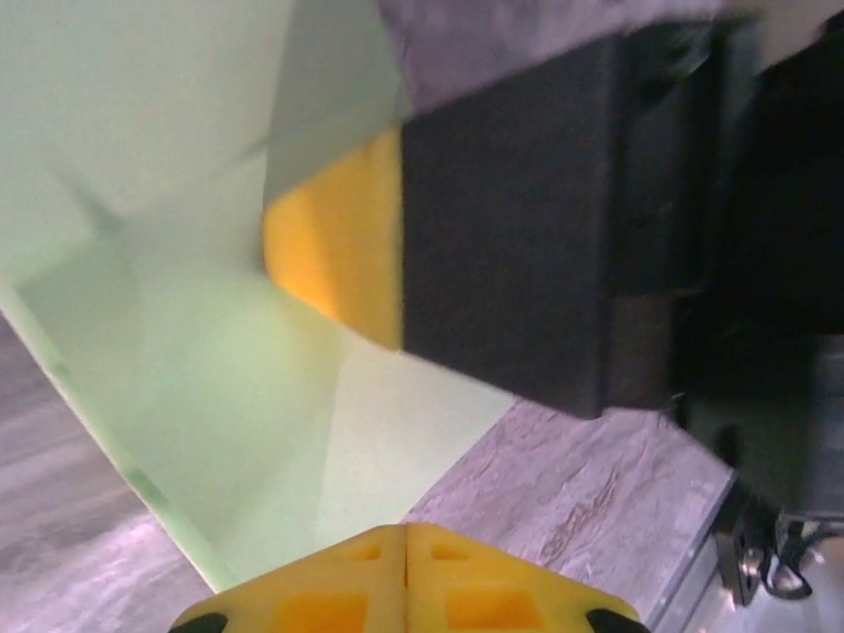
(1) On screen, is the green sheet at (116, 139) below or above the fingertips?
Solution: The green sheet at (116, 139) appears above the fingertips in the 2D image.
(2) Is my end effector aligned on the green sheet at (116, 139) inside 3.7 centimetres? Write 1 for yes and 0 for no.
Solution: 0
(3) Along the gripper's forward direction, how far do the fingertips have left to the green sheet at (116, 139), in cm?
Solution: 3.3 centimetres more.
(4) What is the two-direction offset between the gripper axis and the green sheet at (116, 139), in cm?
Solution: It's 5.0 centimetres to the left and 6.2 centimetres up in the gripper's frame.
